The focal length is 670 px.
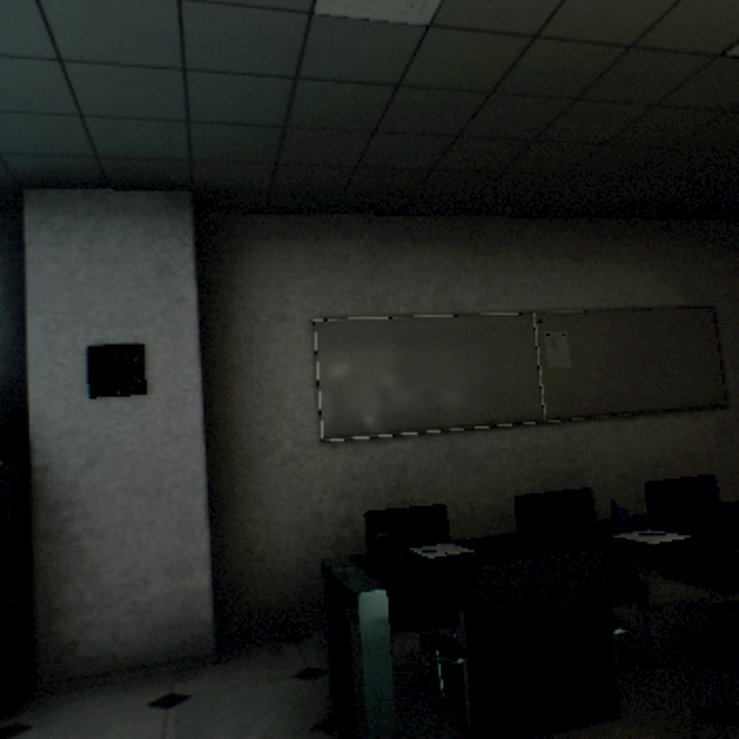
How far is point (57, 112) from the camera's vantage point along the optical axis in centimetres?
341

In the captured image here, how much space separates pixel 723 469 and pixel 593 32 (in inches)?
165

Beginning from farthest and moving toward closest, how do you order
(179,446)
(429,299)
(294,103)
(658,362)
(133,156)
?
(658,362) > (429,299) > (179,446) > (133,156) > (294,103)

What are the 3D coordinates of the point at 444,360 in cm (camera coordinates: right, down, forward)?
(60, -8, 519)

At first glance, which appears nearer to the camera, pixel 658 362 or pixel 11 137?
pixel 11 137

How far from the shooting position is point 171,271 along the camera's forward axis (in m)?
4.45

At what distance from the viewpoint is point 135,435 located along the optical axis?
429 cm

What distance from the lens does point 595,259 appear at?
5.62 meters

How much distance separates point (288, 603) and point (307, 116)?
3199 mm

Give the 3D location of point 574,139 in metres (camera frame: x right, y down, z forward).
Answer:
(1.28, -1.42, 4.03)

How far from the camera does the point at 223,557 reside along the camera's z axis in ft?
15.4

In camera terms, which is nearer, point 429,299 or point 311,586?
point 311,586

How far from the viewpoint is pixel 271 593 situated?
4741 mm

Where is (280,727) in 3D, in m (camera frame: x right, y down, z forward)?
(-0.40, 1.65, 3.18)

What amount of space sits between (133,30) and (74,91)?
2.00 ft

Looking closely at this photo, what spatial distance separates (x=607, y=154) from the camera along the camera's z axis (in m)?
4.29

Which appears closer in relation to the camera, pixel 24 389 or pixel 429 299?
pixel 24 389

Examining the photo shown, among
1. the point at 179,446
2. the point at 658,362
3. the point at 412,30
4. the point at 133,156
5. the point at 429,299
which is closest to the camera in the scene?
the point at 412,30

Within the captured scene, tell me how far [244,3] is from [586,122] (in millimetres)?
2116

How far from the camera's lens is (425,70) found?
3171mm

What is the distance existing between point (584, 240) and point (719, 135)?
1.62 meters

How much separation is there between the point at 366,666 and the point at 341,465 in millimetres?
2614

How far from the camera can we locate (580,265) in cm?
558
